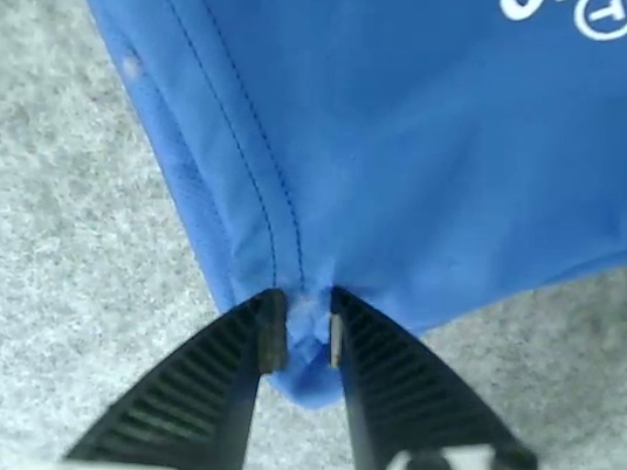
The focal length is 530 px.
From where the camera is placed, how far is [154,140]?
0.114 meters

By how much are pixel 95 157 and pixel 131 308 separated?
4.5cm

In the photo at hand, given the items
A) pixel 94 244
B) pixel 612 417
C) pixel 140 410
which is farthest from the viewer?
pixel 612 417

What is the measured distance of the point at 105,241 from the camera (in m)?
0.130

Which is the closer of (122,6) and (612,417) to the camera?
(122,6)

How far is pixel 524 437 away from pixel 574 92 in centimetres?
12.2

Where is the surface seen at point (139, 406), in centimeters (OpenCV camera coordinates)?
(-2.9, 2.9, 9.1)

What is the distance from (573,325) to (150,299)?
122 millimetres

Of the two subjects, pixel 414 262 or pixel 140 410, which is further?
pixel 414 262

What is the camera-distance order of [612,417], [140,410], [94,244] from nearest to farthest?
[140,410]
[94,244]
[612,417]

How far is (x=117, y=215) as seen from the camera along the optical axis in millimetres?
126

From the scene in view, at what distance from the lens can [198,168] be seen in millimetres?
116

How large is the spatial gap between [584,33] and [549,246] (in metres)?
0.052

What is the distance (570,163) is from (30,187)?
12.6cm

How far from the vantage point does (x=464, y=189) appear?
0.428 ft

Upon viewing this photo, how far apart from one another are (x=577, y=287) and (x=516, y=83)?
2.51 inches

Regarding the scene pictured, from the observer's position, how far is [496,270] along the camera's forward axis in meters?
0.140

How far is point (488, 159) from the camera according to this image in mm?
127

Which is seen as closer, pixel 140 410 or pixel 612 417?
pixel 140 410

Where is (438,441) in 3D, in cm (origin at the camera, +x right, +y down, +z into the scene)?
(1.9, 3.1, 8.3)

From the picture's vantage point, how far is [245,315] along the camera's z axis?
0.384 feet

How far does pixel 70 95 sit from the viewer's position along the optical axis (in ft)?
0.353

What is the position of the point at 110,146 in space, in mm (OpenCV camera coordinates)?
(-44, -19, 115)
